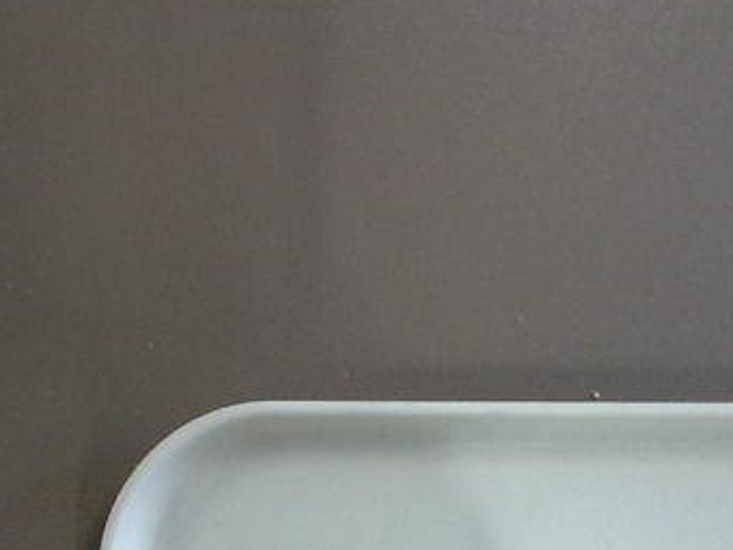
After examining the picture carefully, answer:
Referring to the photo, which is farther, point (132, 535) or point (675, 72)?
point (675, 72)

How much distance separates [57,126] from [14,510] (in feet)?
0.276

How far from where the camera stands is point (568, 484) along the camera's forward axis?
0.225 m

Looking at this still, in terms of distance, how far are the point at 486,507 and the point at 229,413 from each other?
6.2cm

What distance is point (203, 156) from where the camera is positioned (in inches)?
8.78

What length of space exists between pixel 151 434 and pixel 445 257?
7.6cm

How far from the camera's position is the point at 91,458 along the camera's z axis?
0.212 meters

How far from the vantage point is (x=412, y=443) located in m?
0.220

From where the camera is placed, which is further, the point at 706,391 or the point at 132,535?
the point at 706,391

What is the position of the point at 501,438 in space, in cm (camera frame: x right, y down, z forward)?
(3.0, 3.6, 22.3)

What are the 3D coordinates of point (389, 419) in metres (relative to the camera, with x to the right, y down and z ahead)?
(0.005, 0.031, 0.214)

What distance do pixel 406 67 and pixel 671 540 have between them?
0.401ft

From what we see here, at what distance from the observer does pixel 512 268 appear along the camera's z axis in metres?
0.230

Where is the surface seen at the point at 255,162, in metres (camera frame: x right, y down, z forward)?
(-0.025, -0.025, 0.225)

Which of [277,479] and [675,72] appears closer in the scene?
[277,479]

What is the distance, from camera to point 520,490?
223 millimetres

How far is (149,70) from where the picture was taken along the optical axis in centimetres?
22.3

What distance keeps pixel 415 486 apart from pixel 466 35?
0.103 meters

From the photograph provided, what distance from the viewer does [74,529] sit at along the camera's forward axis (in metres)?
0.210

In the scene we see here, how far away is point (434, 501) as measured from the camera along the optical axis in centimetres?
22.0

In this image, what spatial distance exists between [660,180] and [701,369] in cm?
4.5
